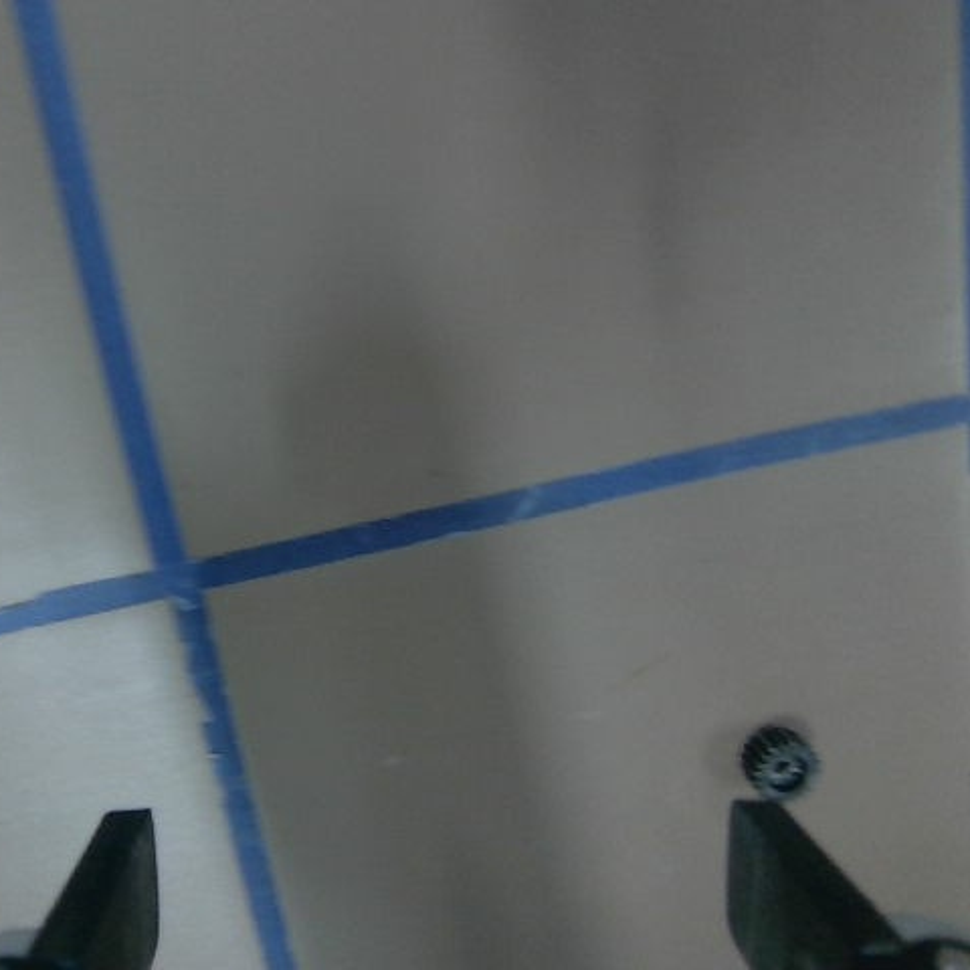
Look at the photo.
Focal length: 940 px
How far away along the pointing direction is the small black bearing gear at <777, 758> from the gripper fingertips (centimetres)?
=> 13 cm
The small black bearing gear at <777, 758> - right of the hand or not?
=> yep
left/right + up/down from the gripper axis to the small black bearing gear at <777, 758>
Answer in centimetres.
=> right: 12 cm, down: 4 cm
